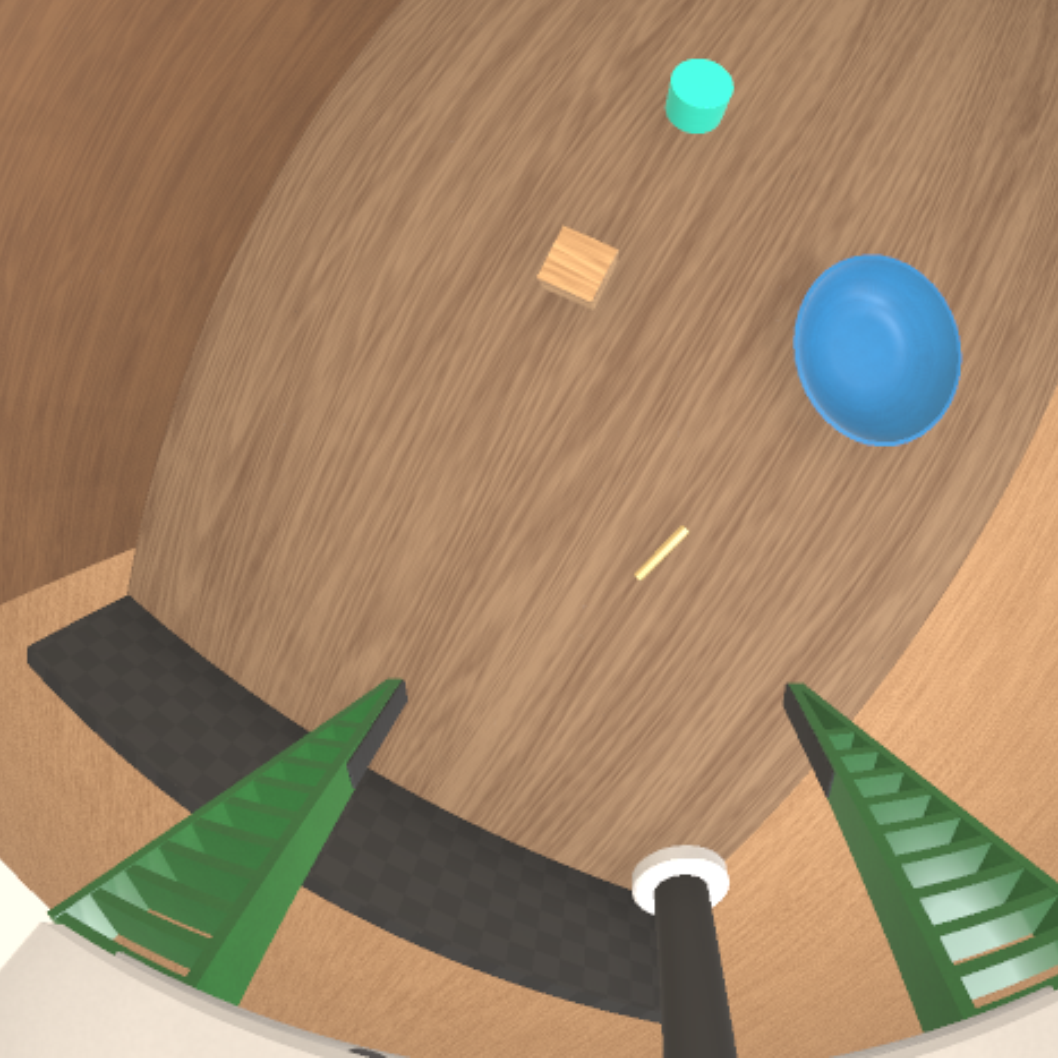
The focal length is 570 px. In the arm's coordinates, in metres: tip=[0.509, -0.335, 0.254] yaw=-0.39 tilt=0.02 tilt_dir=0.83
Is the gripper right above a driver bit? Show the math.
Driver bit: pixel (662, 551)
Where the gripper would land: (603, 503)
Error right in the picture: about 0.040 m
Error up in the picture: about -0.032 m
Picture right, in the arm's axes = (cos(yaw), sin(yaw)) = (cos(-0.39), sin(-0.39)) = (0.925, -0.380)
Picture up, in the arm's axes = (-sin(yaw), cos(yaw)) = (0.380, 0.925)
Move = error right * picture right + error up * picture up = 0.040 * (0.925, -0.380) + (-0.032) * (0.380, 0.925) = (0.025, -0.045) m
New position = tip + move = (0.509, -0.335) + (0.025, -0.045) = (0.534, -0.380) m
Distance to move = sqrt(0.025^2 + (-0.045)^2) = 0.051 m
Lined up (within 0.02 m)? 0.051 >= 0.02, so no
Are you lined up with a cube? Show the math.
Cube: pixel (578, 268)
Where the gripper would land: (603, 503)
Error right in the picture: about -0.013 m
Error up in the picture: about 0.150 m
Picture right, in the arm's axes = (cos(yaw), sin(yaw)) = (cos(-0.39), sin(-0.39)) = (0.925, -0.380)
Picture up, in the arm's axes = (-sin(yaw), cos(yaw)) = (0.380, 0.925)
Move = error right * picture right + error up * picture up = -0.013 * (0.925, -0.380) + 0.150 * (0.380, 0.925) = (0.045, 0.144) m
New position = tip + move = (0.509, -0.335) + (0.045, 0.144) = (0.554, -0.191) m
Distance to move = sqrt(0.045^2 + 0.144^2) = 0.151 m
Lined up (within 0.02 m)? 0.151 >= 0.02, so no
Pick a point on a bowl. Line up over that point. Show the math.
Bowl: pixel (877, 350)
Where the gripper would land: (603, 503)
Error right in the picture: about 0.192 m
Error up in the picture: about 0.110 m
Picture right, in the arm's axes = (cos(yaw), sin(yaw)) = (cos(-0.39), sin(-0.39)) = (0.925, -0.380)
Picture up, in the arm's axes = (-sin(yaw), cos(yaw)) = (0.380, 0.925)
Move = error right * picture right + error up * picture up = 0.192 * (0.925, -0.380) + 0.110 * (0.380, 0.925) = (0.219, 0.029) m
New position = tip + move = (0.509, -0.335) + (0.219, 0.029) = (0.728, -0.306) m
Distance to move = sqrt(0.219^2 + 0.029^2) = 0.221 m
Lined up to begin with (within 0.02 m)? 0.221 >= 0.02, so no
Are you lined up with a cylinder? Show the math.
Cylinder: pixel (698, 96)
Where the gripper would land: (603, 503)
Error right in the picture: about 0.062 m
Error up in the picture: about 0.270 m
Picture right, in the arm's axes = (cos(yaw), sin(yaw)) = (cos(-0.39), sin(-0.39)) = (0.925, -0.380)
Picture up, in the arm's axes = (-sin(yaw), cos(yaw)) = (0.380, 0.925)
Move = error right * picture right + error up * picture up = 0.062 * (0.925, -0.380) + 0.270 * (0.380, 0.925) = (0.160, 0.226) m
New position = tip + move = (0.509, -0.335) + (0.160, 0.226) = (0.669, -0.109) m
Distance to move = sqrt(0.160^2 + 0.226^2) = 0.277 m
Lined up (within 0.02 m)? 0.277 >= 0.02, so no
